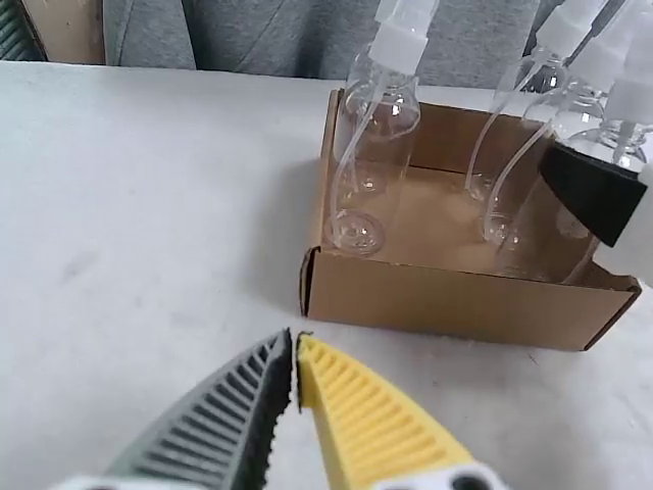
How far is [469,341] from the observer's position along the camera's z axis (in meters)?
0.27

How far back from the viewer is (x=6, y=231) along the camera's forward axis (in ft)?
1.01

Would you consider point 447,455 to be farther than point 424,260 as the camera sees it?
No

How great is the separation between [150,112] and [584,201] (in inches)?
14.52

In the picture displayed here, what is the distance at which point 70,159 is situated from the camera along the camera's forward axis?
0.36m

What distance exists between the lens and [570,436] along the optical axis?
23.6cm

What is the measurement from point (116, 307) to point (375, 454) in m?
0.22

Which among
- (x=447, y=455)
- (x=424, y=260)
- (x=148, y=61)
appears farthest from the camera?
(x=148, y=61)

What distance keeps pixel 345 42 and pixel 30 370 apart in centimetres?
41.0

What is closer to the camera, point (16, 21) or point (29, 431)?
point (29, 431)

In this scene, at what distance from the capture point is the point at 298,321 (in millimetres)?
272

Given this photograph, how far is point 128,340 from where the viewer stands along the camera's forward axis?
25.1 centimetres

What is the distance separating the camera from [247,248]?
31.5 cm

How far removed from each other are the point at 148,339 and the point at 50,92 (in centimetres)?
31.4

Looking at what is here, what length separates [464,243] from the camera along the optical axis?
1.136 feet

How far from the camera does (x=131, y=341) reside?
251mm

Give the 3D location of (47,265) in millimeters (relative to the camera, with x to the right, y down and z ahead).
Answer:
(-175, 13, 288)

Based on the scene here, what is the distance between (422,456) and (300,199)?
0.931 feet

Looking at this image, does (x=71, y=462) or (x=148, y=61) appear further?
(x=148, y=61)

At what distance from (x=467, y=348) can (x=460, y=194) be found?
15.9cm

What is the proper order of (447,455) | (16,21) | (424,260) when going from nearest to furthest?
(447,455) < (424,260) < (16,21)

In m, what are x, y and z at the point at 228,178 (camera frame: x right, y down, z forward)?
(-0.080, -0.054, 0.369)

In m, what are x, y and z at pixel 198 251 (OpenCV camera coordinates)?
(-0.087, 0.004, 0.307)
